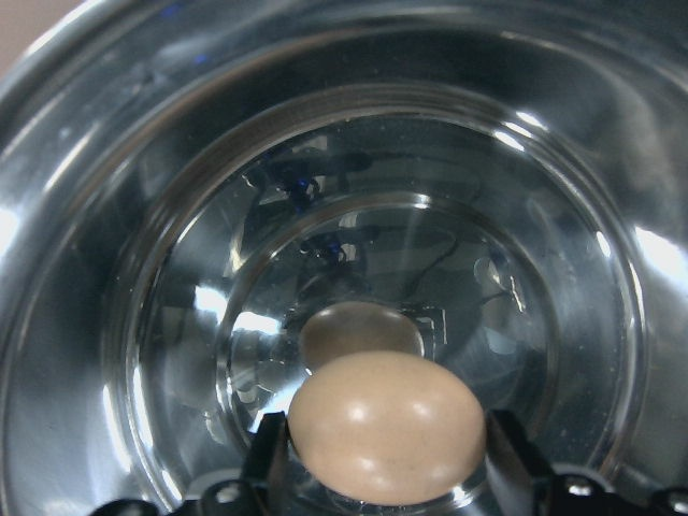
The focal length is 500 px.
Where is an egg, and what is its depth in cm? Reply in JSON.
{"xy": [388, 427], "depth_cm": 14.1}
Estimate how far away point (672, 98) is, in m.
0.152
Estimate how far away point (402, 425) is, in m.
0.141
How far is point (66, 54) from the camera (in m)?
0.120
